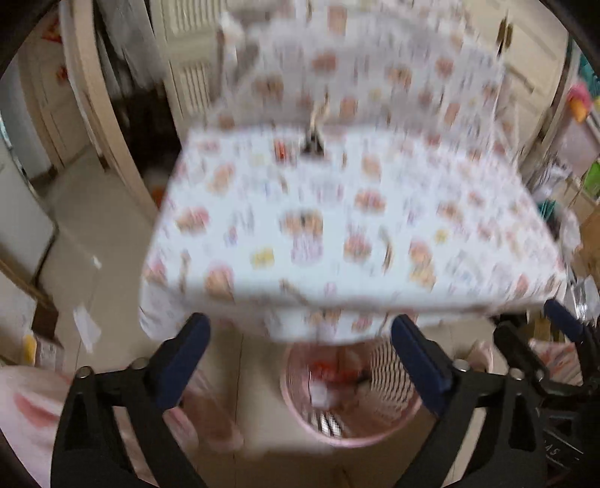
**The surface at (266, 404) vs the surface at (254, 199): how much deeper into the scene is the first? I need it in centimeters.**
That's about 24 centimetres.

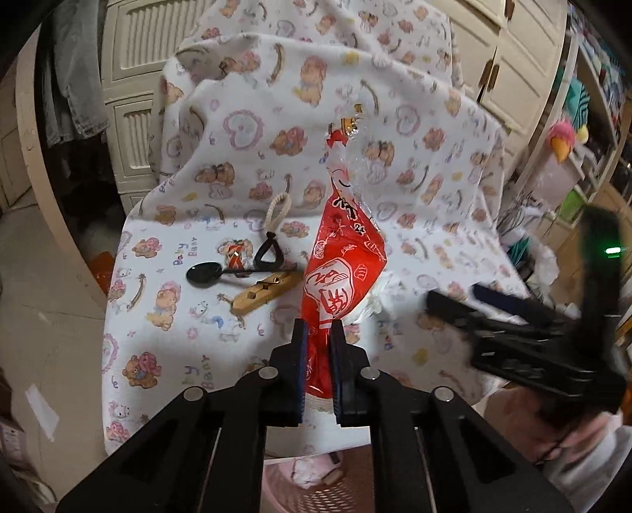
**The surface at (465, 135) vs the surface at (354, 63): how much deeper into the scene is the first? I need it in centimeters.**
That's about 7 centimetres.

